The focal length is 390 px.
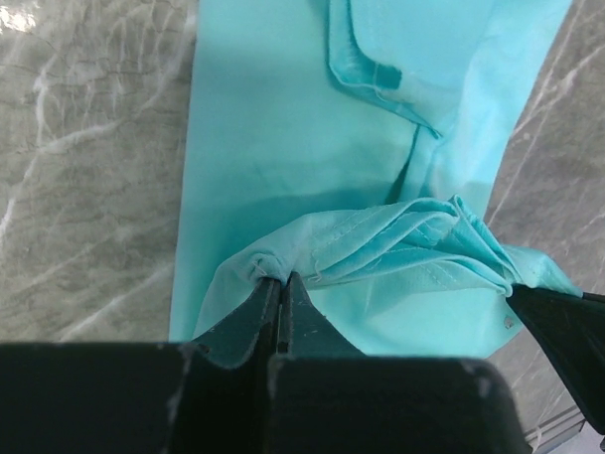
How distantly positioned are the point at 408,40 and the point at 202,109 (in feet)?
0.335

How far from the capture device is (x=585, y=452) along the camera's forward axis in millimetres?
659

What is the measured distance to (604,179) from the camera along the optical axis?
383 millimetres

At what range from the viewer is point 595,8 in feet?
0.927

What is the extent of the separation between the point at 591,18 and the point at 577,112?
0.227 ft

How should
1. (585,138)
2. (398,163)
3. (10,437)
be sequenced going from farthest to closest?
(585,138)
(398,163)
(10,437)

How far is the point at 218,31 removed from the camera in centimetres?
16.0

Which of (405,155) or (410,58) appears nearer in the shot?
(410,58)

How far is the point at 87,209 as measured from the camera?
160mm

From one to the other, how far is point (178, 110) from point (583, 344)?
9.11 inches

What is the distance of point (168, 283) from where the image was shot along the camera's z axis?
189mm

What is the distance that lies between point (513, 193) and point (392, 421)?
0.327m

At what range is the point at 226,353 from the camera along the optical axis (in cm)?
7.3

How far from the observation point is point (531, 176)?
316 millimetres

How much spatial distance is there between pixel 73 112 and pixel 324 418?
157mm

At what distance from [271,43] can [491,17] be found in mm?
124

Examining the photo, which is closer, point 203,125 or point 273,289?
point 273,289

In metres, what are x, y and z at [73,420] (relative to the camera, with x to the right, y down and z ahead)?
(-0.018, 0.015, 0.030)

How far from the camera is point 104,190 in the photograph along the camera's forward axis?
6.32 inches

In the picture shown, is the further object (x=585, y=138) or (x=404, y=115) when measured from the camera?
(x=585, y=138)

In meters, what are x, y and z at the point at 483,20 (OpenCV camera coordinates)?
(0.095, -0.109, 0.205)

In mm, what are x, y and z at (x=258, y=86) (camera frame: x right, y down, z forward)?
(-20, -63, 176)

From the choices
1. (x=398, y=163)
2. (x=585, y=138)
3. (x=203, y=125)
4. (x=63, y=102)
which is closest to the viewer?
(x=63, y=102)
